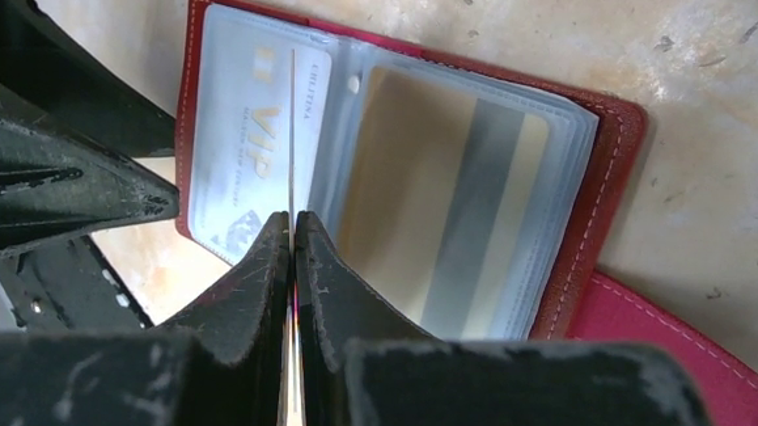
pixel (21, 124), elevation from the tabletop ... 7.4 cm
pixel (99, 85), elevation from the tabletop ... 3.4 cm
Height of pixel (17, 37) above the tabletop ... 5.8 cm
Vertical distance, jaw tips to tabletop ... 3.9 cm
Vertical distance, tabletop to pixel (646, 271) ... 0.0 cm
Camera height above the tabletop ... 14.4 cm
